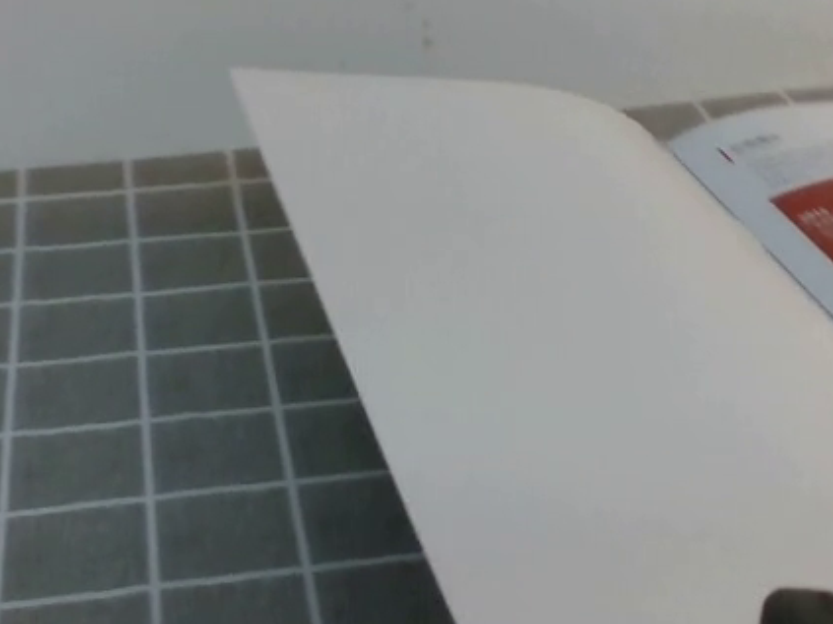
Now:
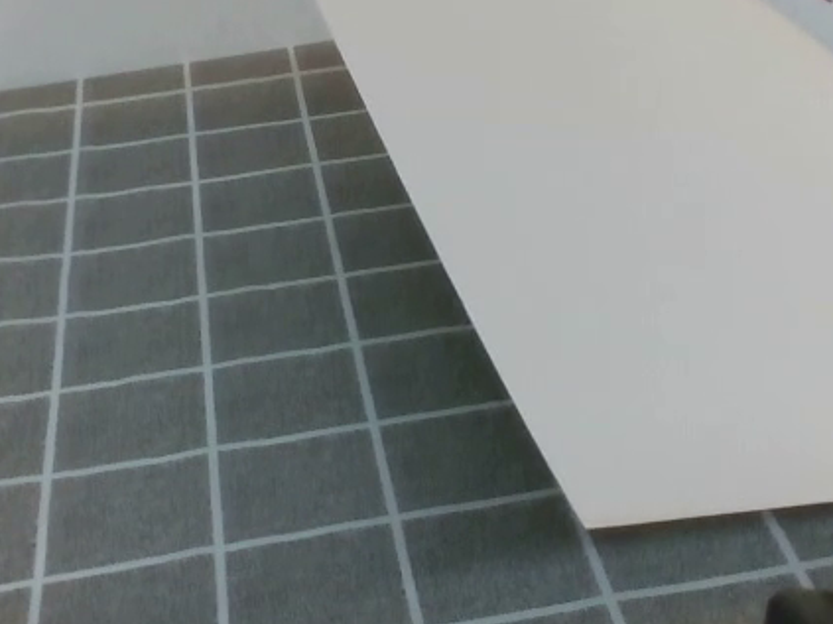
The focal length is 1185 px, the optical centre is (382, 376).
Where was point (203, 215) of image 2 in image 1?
[146, 331]
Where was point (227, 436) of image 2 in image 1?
[168, 573]
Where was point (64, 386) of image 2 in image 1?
[10, 510]
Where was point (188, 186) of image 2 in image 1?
[130, 298]
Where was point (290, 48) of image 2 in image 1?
[228, 152]
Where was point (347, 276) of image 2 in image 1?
[283, 409]
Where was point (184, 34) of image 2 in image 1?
[129, 134]
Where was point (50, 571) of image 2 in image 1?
out of view
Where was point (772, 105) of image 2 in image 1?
[677, 277]
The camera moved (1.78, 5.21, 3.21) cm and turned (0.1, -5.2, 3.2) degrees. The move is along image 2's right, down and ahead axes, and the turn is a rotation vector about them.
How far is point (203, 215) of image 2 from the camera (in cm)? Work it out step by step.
Same point in image 1: (146, 331)
Lens distortion: small
With the camera's turn undone = (146, 331) rotated by (-0.1, 5.2, -3.2) degrees = (254, 344)
Shift in y = 344 - 215 = 129 px
Pixels from centre = 344 - 376 = -32 px
Depth = (focal length * move down - pixels from centre * move ahead) / shift = (1185 * 5.21 - (-32) * 3.21) / 129 = (6173.85 - (-102.72)) / 129 = 6276.57 / 129 = 48.7 cm
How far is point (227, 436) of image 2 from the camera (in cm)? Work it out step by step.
Same point in image 1: (168, 573)
Lens distortion: small
With the camera's turn undone = (168, 573) rotated by (-0.1, 5.2, -3.2) degrees = (289, 581)
Shift in y = 581 - 436 = 145 px
Pixels from centre = 581 - 376 = 205 px
Depth = (focal length * move down - pixels from centre * move ahead) / shift = (1185 * 5.21 - 205 * 3.21) / 145 = (6173.85 - 658.05) / 145 = 5515.8 / 145 = 38.0 cm
